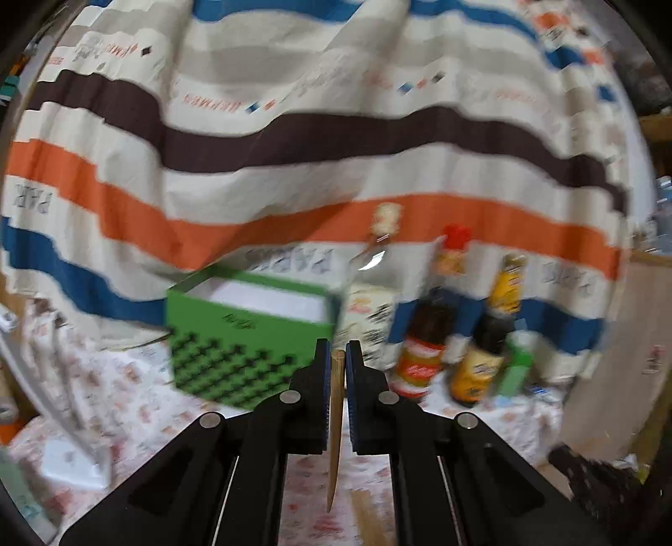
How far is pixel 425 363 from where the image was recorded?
0.319 m

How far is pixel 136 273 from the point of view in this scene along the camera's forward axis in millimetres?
267

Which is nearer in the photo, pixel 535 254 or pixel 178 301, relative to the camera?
pixel 178 301

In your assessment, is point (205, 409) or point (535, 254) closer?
point (205, 409)

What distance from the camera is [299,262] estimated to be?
374mm

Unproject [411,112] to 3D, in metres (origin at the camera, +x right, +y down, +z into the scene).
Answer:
(0.109, -0.236, 0.297)

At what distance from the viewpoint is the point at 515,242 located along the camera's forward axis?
310 mm

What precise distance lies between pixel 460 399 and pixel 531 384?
219mm

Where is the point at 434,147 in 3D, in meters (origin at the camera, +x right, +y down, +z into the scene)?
(0.127, -0.169, 0.279)

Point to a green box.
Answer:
[248,345]

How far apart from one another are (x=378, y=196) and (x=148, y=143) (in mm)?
323

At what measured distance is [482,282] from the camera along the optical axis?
1.065 ft

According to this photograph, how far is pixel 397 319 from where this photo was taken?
1.113ft

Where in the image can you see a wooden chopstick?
(335, 420)

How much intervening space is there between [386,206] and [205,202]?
8.32 inches

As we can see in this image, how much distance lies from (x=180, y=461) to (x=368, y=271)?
0.266 m

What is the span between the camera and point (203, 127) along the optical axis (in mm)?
271

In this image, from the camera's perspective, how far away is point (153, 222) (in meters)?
0.258
